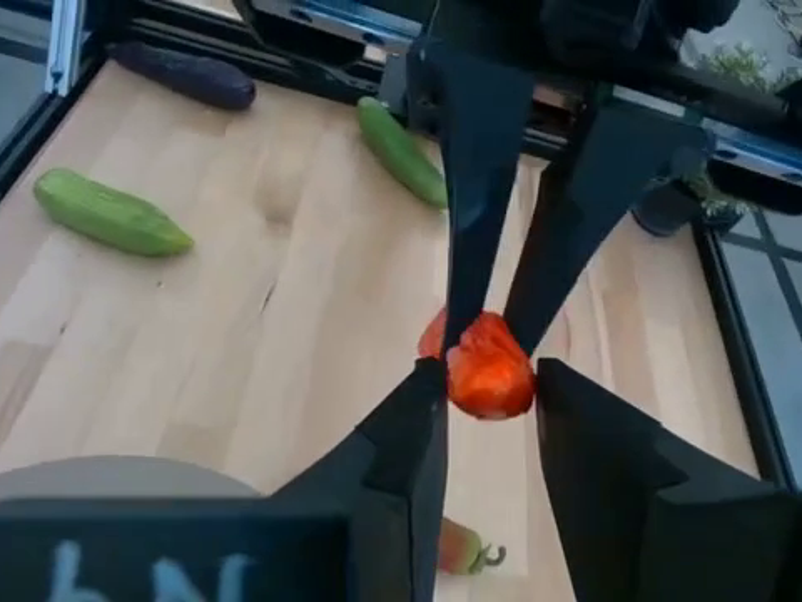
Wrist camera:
<question>Which is the far one, the green cucumber at (x=107, y=214) or the purple eggplant?</question>
<answer>The purple eggplant</answer>
<question>Find the true width of the green cucumber at (x=107, y=214).</question>
<answer>42 millimetres</answer>
<question>Taking depth into account, what's the distance between the green cucumber at (x=107, y=214) and the purple eggplant at (x=203, y=77)?</question>
<answer>207 millimetres</answer>
